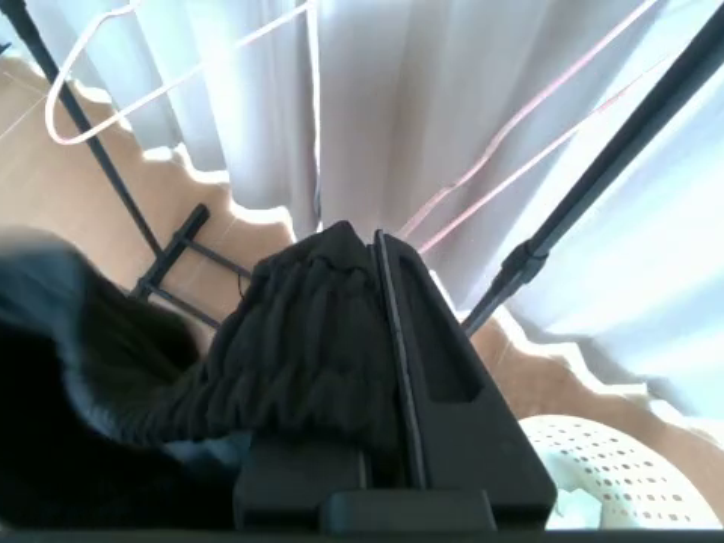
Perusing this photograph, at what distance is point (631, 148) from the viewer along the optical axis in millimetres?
335

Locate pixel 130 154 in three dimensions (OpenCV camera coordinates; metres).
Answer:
(-0.717, -0.363, 1.470)

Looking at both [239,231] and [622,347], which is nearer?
[622,347]

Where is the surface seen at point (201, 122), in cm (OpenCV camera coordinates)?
(-39.4, -36.5, 117.9)

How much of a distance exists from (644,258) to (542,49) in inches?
15.66

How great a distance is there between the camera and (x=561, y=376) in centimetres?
129.9

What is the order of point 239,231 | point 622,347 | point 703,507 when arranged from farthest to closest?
point 239,231, point 622,347, point 703,507

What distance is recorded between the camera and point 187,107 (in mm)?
1147

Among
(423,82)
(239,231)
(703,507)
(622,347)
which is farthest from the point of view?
(239,231)

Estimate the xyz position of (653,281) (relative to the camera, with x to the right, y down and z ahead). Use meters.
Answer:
(0.494, 0.016, 0.870)

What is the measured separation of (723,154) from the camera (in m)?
0.615

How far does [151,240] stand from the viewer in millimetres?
1201

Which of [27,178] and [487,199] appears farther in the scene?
[27,178]

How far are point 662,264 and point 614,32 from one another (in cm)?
42.1

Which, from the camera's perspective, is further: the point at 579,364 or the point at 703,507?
the point at 579,364

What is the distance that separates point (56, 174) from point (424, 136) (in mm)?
1193

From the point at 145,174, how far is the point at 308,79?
32.64 inches

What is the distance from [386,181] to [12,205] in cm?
112.2

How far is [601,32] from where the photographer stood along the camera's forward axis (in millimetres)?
557

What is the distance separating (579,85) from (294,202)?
2.433ft

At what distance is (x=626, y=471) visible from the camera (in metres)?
1.020

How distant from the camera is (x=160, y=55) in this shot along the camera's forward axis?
1004 mm

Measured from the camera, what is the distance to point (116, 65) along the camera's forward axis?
1.148 metres
